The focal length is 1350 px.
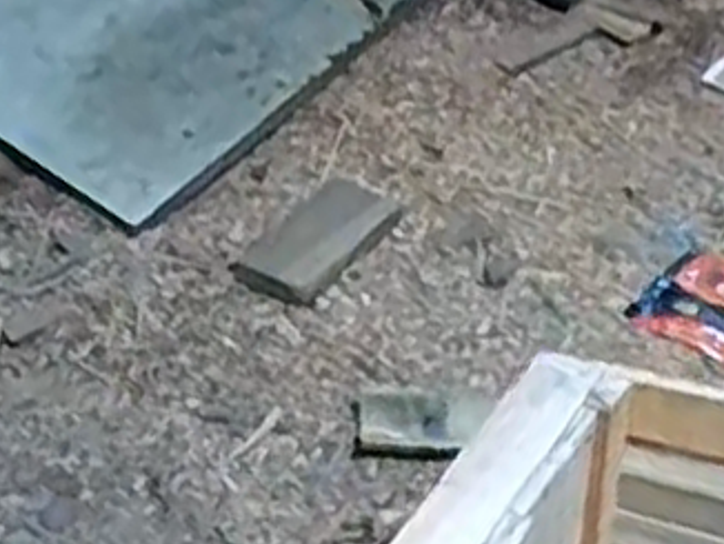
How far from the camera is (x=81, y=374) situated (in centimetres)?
99.5

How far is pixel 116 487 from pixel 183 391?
0.362 feet

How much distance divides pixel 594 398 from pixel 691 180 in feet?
2.375

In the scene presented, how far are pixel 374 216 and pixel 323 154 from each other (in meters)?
0.091

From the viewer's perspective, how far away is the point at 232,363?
1.012m

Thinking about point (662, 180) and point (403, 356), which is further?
point (662, 180)

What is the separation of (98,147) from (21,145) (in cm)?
7.2

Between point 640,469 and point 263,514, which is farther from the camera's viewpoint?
point 263,514

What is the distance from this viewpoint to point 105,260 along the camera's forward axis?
1096 millimetres

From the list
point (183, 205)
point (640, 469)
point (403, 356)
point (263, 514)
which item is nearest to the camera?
point (640, 469)

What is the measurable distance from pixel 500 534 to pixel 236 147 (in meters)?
0.756

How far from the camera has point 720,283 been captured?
44.04 inches

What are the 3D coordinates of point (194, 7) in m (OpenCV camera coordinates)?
(-0.160, -0.250, 1.307)

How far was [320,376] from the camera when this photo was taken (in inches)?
39.44

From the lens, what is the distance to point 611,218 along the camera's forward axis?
1189 mm

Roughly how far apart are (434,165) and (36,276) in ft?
1.170

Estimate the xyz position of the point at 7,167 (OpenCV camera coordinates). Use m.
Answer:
(-0.316, -0.093, 1.204)

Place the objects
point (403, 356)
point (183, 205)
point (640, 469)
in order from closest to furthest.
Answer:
1. point (640, 469)
2. point (403, 356)
3. point (183, 205)

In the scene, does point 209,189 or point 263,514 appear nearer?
point 263,514

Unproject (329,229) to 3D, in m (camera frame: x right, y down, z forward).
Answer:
(-0.027, -0.034, 1.116)

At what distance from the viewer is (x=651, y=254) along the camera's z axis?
1.156m

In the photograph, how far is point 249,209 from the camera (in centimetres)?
115.1

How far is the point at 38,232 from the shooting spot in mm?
1127
